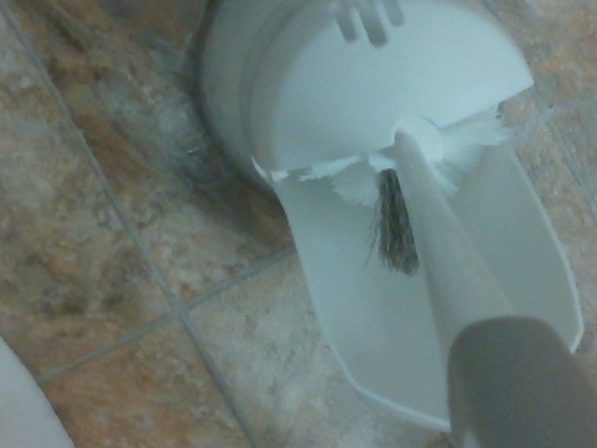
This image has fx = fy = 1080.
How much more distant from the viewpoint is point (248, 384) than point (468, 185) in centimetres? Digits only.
10.5
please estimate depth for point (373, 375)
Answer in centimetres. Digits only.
37.1
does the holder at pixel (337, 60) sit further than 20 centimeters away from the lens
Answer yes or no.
Yes
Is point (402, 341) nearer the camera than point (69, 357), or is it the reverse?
point (402, 341)
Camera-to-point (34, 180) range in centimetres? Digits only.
49.9
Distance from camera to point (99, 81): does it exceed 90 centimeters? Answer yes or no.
No
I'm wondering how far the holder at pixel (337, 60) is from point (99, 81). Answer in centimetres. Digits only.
19.6
